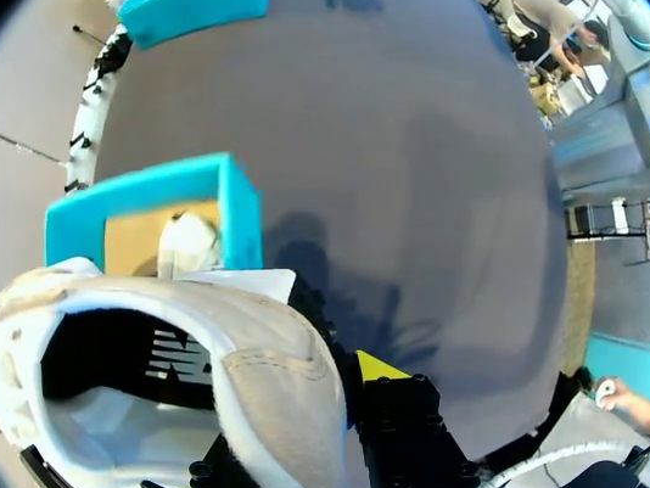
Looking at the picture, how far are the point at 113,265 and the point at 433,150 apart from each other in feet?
1.840

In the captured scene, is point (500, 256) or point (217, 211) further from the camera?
point (500, 256)

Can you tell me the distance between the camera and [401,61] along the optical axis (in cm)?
38.1

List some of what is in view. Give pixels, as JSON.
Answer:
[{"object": "shoe", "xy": [267, 376]}]

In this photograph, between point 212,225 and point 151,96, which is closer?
point 212,225

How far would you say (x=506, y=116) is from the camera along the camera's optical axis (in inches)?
15.55

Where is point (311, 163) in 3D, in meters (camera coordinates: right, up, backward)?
(-0.021, 0.115, -0.358)

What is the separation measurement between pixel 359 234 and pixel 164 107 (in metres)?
0.406

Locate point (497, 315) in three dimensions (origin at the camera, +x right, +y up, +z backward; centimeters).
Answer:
(30.4, -12.5, -37.0)

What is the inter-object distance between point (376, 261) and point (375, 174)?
126 mm

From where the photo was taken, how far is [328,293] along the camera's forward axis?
0.350 m

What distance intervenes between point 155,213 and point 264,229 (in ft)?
0.591

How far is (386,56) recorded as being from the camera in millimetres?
380

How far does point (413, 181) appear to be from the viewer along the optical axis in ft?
1.207

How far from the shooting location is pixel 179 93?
349 mm

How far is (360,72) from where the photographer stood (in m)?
0.373

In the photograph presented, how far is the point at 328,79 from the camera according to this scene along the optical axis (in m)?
0.368
